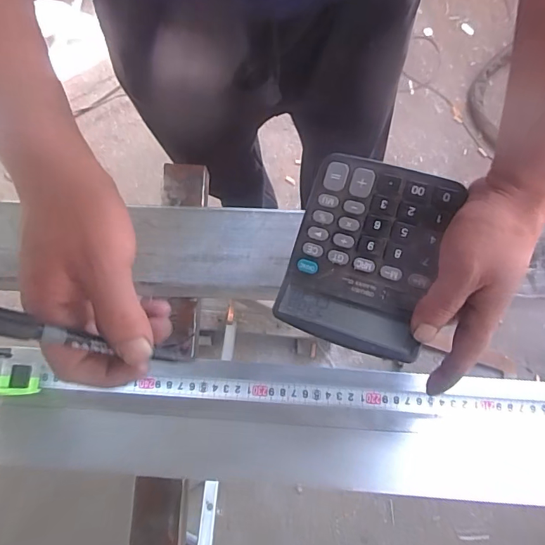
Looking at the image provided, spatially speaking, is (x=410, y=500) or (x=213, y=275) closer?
(x=213, y=275)

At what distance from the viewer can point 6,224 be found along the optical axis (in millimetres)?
414

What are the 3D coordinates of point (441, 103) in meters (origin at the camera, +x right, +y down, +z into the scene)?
(0.535, -0.535, 1.397)

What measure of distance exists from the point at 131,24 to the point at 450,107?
115.5 cm

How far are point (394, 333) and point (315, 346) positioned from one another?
880 millimetres

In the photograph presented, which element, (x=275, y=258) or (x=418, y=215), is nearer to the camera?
(x=418, y=215)

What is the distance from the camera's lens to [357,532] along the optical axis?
3.654ft

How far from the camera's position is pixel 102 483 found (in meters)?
1.079

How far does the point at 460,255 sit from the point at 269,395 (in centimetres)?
19.7

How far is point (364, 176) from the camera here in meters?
0.350

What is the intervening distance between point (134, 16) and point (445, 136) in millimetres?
1111

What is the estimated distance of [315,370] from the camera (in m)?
1.183

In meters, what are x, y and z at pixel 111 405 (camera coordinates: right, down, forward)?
(-0.143, 0.118, 0.391)

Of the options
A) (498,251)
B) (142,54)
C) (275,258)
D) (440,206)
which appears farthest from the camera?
(142,54)

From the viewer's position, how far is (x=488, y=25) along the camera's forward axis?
1473 millimetres

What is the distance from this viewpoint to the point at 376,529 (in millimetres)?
1114

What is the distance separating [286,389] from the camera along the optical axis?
0.387 metres

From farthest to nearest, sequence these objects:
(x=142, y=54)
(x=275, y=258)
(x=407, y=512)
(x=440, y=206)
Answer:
1. (x=407, y=512)
2. (x=142, y=54)
3. (x=275, y=258)
4. (x=440, y=206)

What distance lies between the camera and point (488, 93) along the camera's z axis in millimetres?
1376

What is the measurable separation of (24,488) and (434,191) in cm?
133.1

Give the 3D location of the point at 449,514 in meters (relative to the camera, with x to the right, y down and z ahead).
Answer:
(0.443, 0.604, 1.103)

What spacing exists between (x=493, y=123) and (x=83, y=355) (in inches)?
56.25

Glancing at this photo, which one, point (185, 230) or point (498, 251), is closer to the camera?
point (498, 251)
